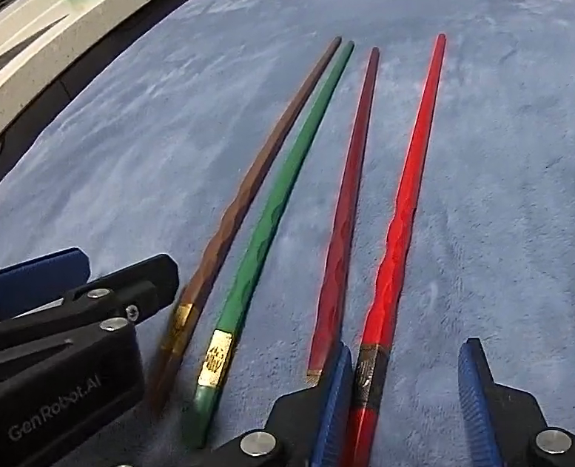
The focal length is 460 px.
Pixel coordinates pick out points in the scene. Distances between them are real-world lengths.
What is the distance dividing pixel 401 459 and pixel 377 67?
0.205 meters

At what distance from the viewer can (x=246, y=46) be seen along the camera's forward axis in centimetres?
32.6

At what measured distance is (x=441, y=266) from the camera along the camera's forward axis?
5.70 inches

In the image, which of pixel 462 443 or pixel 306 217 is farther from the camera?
pixel 306 217

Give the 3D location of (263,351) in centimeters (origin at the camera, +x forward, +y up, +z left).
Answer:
(14.8, -3.8, 0.9)

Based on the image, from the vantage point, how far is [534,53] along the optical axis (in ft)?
0.687

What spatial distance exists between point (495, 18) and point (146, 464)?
300 millimetres

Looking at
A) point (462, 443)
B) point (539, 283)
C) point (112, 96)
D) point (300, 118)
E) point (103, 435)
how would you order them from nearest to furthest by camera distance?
point (462, 443) < point (539, 283) < point (103, 435) < point (300, 118) < point (112, 96)

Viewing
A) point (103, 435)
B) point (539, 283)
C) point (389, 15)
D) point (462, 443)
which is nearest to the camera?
point (462, 443)

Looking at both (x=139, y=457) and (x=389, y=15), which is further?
(x=389, y=15)

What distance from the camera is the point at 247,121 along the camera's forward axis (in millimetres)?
249

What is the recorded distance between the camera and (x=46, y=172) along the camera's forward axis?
12.52 inches

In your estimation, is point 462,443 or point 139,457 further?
point 139,457

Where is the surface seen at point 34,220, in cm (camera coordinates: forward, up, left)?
(27.4, 0.9, 17.2)

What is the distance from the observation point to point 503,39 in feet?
0.746

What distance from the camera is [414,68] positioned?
232mm

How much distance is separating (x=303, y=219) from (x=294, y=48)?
0.543 ft

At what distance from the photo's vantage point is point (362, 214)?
172mm

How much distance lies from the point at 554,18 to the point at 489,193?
0.557 feet

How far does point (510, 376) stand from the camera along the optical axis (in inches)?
4.41

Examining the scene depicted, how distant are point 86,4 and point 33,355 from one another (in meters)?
0.654

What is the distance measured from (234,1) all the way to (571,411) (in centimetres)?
47.1

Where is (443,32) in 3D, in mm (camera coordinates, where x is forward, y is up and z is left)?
(252, 125, -90)
